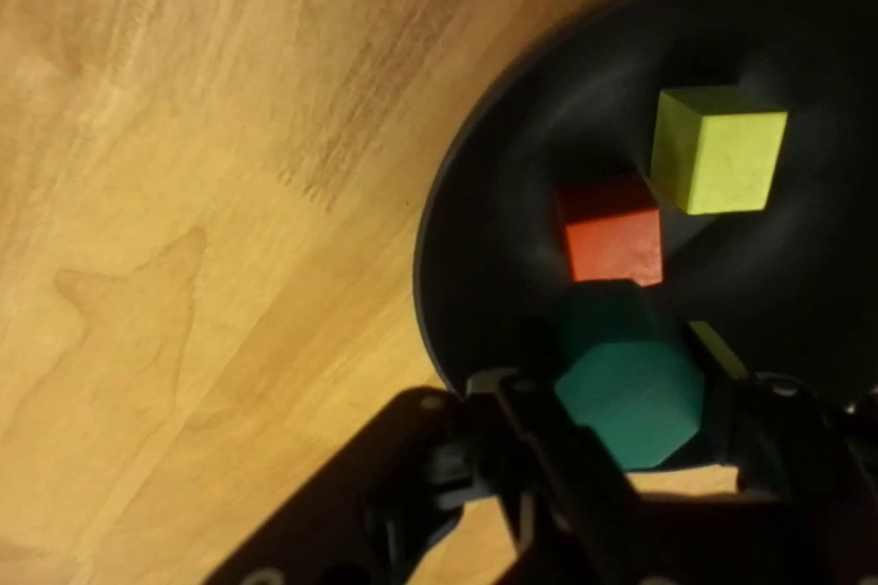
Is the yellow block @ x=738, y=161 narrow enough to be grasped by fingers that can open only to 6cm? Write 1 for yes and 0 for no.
1
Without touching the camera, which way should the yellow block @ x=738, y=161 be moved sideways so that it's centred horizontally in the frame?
left
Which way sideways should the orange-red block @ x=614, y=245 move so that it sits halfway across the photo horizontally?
left
